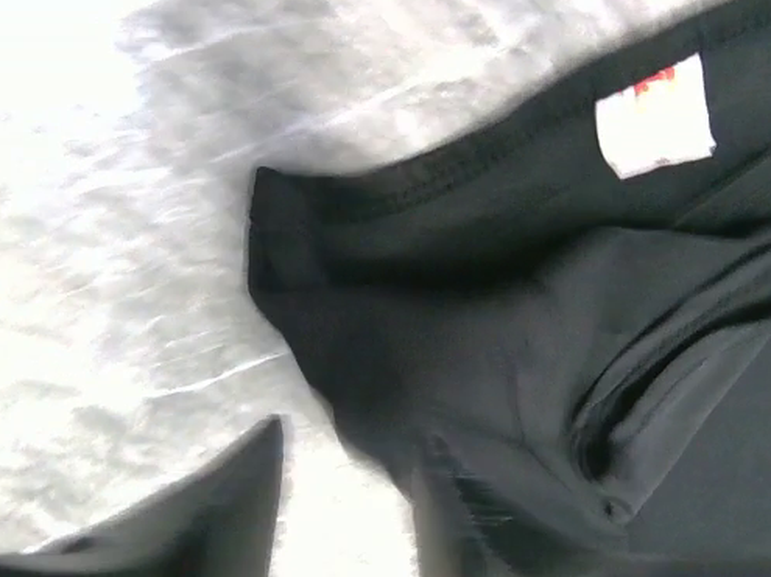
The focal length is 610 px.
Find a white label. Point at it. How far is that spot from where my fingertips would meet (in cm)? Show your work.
Where the fingertips would meet: at (345, 435), depth ≈ 14.9 cm
White label: at (654, 114), depth ≈ 17.2 cm
Ahead = object depth - fingertip depth = 17.2 - 14.9 = 2.3 cm
Right of the fingertips ≈ 8.7 cm
Down from the fingertips ≈ -8.9 cm
Distance = √(ahead² + right² + down²) = √(2.3² + 8.7² + (-8.9)²) = 12.7 cm
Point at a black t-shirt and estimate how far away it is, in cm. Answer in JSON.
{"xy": [496, 297], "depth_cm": 19.3}
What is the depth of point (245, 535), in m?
0.104
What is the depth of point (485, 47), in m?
0.152
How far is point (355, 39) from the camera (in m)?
0.145
